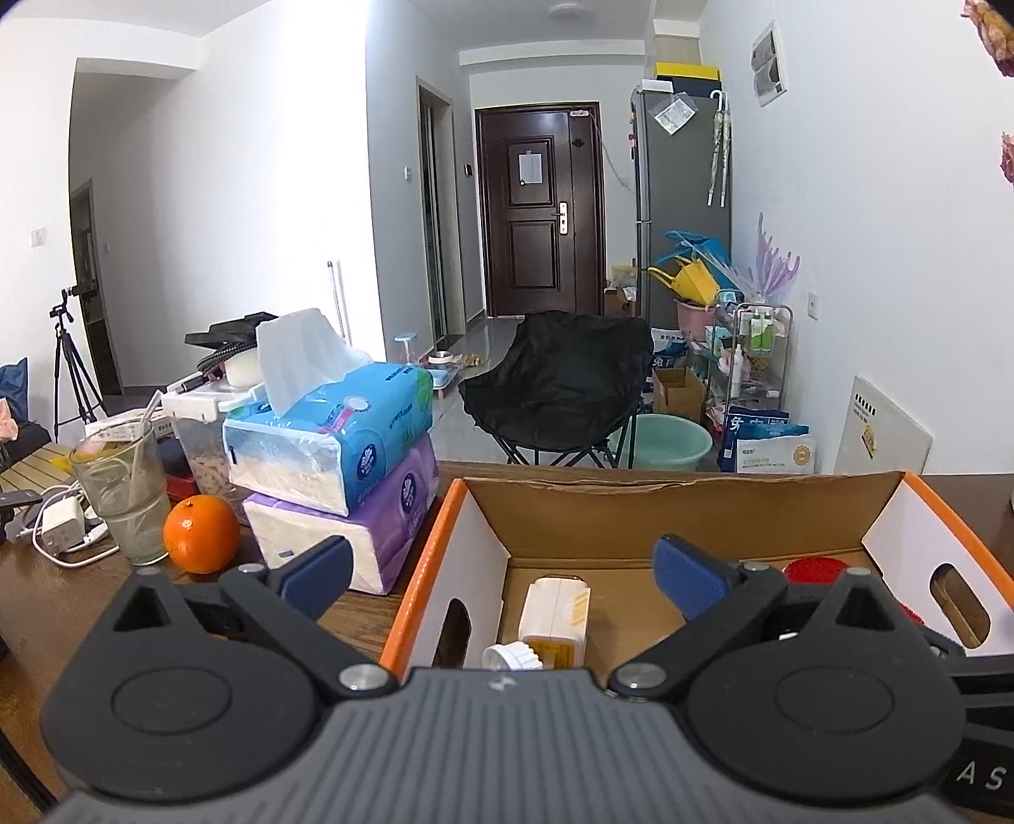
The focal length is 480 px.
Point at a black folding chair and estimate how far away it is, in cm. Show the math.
Location: (558, 381)
Endpoints: (464, 379), (640, 396)
Size in pixels = √((640 − 464)² + (396 − 379)²) = 177 px
Real size ≈ 55.0 cm
Distance from the camera = focal length × real size ÷ size in pixels = 480 × 55.0 ÷ 177 = 149.2 cm
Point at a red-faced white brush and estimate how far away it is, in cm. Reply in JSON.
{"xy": [818, 565], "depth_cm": 23.9}
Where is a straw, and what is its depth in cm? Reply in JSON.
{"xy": [135, 463], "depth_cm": 29.6}
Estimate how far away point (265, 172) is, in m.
2.279
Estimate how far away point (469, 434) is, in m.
2.289
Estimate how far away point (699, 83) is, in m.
2.128
